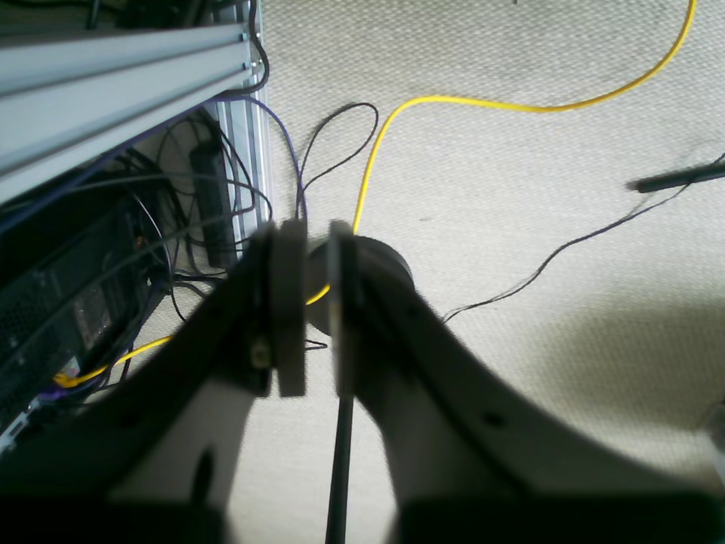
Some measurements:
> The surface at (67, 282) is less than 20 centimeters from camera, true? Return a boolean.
False
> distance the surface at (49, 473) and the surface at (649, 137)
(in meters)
0.761 meters.
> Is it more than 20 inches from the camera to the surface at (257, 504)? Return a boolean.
True
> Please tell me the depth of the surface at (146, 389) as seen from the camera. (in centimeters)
6.1 centimeters.
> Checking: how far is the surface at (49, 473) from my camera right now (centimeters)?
4.4 centimeters.
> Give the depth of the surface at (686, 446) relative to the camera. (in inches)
39.5 inches.
